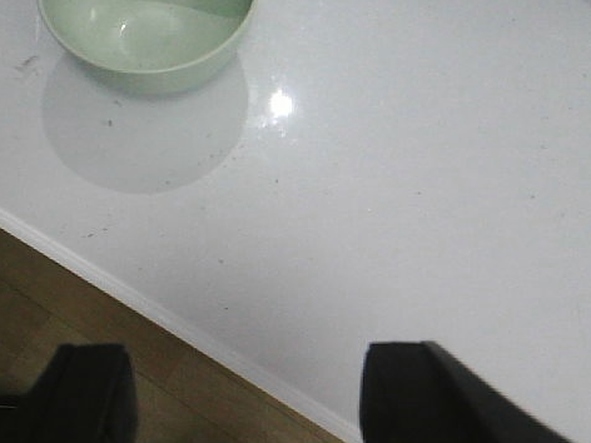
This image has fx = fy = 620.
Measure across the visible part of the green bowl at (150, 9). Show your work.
Real size ≈ 12.5 cm
Edge pixels: (43, 15), (249, 15)
Apparent size = 249 - 43 = 206 px
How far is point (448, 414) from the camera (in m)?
0.090
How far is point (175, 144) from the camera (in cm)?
40.0
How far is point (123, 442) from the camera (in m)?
0.102
